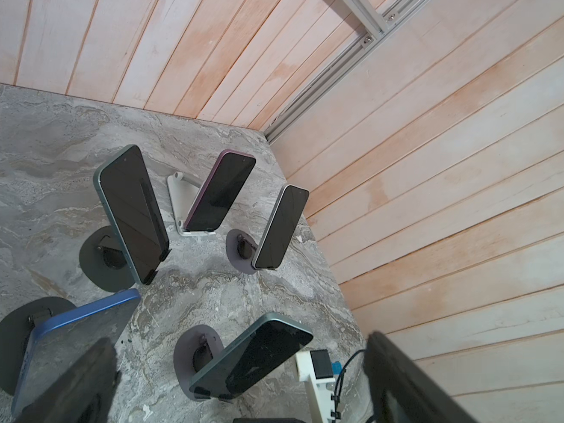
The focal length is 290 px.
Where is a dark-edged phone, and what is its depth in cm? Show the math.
Location: (232, 168)
Opposite edges: (196, 231), (241, 153)
Apparent size = √((241 - 196)² + (231 - 153)²) = 90 px
Physical size ≈ 14.5 cm
Depth = focal length · physical size / apparent size = 290 · 14.5 / 90 = 46.7 cm
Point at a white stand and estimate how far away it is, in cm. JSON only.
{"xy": [184, 187], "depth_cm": 52.0}
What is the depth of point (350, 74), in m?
0.742
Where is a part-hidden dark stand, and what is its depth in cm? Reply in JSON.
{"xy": [10, 335], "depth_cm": 28.3}
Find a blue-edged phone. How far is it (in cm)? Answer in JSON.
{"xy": [61, 337], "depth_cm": 18.6}
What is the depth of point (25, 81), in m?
0.436
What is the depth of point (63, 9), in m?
0.384
